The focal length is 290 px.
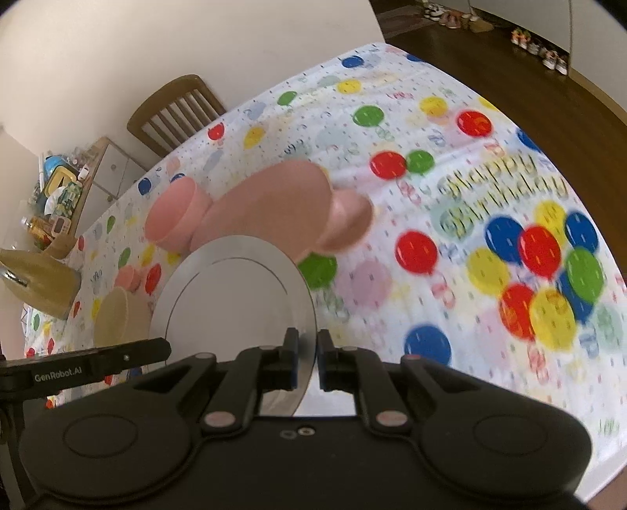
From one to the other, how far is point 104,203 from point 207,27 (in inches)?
31.30

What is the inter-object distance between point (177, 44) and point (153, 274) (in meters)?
1.004

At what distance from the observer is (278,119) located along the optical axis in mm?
448

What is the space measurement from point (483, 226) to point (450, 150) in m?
0.106

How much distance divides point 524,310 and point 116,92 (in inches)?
56.58

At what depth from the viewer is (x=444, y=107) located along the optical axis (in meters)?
0.313

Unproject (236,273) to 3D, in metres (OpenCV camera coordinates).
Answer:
(-0.046, 0.004, 0.187)

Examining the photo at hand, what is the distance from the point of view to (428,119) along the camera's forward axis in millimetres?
317

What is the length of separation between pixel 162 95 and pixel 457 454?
1.306 metres

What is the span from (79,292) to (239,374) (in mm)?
703

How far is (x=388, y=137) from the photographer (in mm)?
332

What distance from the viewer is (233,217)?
37.3cm

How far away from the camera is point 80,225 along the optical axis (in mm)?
765

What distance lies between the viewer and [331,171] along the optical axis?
0.347m

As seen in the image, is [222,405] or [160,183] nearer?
[222,405]

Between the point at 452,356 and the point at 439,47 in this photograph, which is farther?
the point at 439,47

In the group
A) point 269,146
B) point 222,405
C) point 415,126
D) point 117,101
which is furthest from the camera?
point 117,101

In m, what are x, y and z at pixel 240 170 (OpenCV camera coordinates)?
(-0.104, -0.150, 0.430)

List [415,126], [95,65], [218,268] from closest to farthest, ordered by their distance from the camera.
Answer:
[218,268]
[415,126]
[95,65]

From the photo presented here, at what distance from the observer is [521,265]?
0.687 feet

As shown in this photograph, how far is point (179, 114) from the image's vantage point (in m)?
1.056

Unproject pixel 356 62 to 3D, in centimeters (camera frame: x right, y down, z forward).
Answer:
(9.0, -37.5, 43.6)

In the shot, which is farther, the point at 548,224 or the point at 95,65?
the point at 95,65
